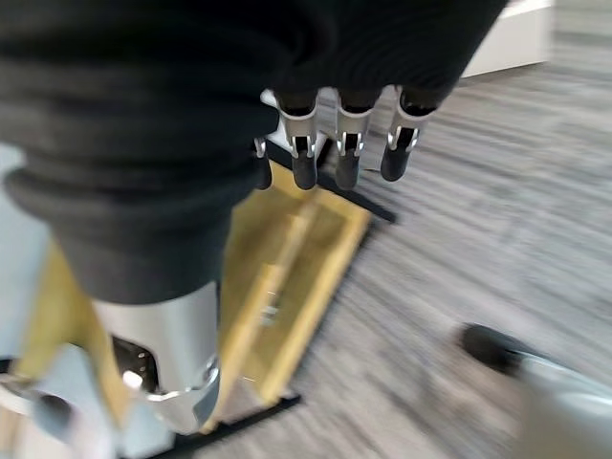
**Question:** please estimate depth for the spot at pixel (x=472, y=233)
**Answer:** Along the camera's viewing axis, the spot at pixel (x=472, y=233) is 57.1 cm out.

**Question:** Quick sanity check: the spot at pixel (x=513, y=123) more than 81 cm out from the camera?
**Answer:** no

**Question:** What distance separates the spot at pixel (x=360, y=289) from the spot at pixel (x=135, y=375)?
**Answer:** The estimated distance from the spot at pixel (x=135, y=375) to the spot at pixel (x=360, y=289) is 66.0 cm.

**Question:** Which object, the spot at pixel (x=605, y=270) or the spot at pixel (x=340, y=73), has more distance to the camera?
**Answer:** Between the spot at pixel (x=605, y=270) and the spot at pixel (x=340, y=73), the object deeper in the scene is the spot at pixel (x=605, y=270).

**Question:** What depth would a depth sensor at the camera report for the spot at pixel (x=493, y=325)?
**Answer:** The camera is separated from the spot at pixel (x=493, y=325) by 53.1 cm.

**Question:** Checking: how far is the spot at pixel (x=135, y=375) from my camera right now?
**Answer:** The estimated depth of the spot at pixel (x=135, y=375) from the camera is 6.4 cm.

